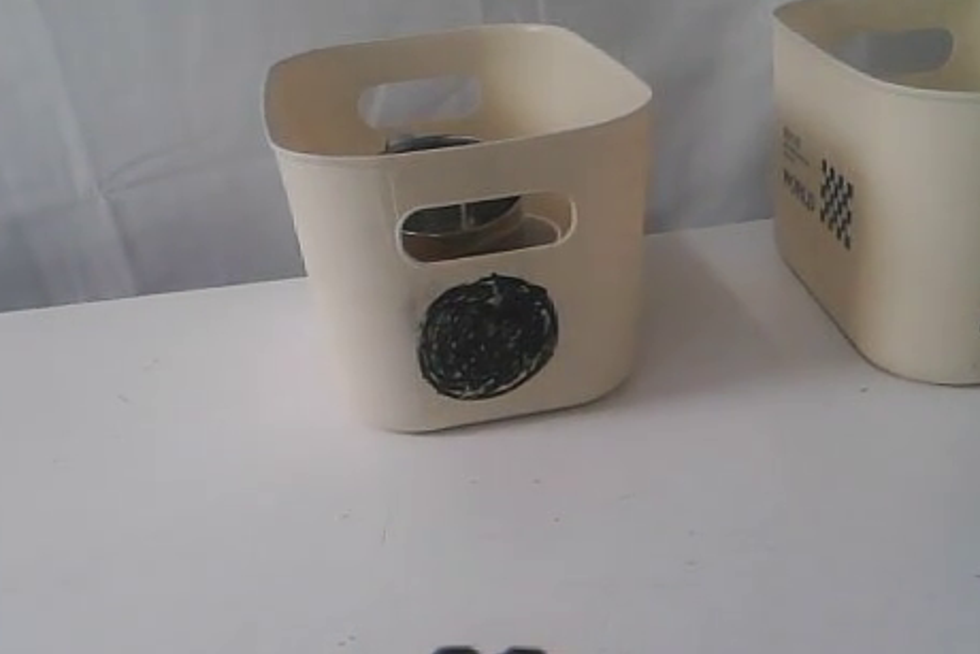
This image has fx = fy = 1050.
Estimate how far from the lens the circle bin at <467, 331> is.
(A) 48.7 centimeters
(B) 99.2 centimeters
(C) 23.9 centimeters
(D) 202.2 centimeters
A
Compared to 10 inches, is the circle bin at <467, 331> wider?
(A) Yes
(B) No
B
